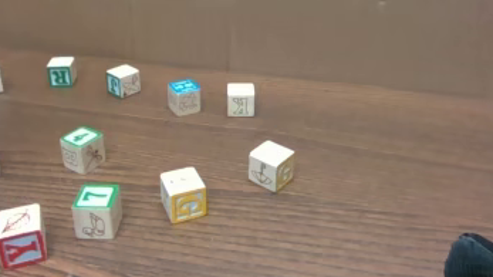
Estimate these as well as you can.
### Does a 2.1 centimetres opening suffice to grasp the white cube at (270, 171) across its width? Reply YES or NO.
NO

### which of the white cube at (270, 171) and the pale cube at (97, 203) does the camera see from farther away
The white cube

